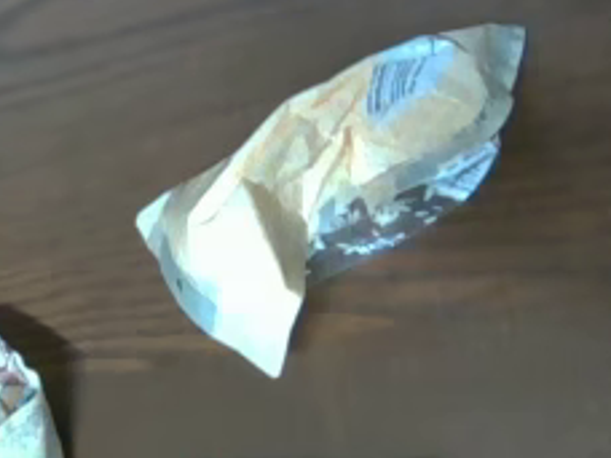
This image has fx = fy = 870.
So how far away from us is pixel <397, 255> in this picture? 18.0in
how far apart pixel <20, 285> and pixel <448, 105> 10.5in
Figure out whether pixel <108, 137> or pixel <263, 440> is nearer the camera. Pixel <263, 440>
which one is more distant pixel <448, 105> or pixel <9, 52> Pixel <9, 52>
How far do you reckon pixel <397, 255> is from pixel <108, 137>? 7.7in
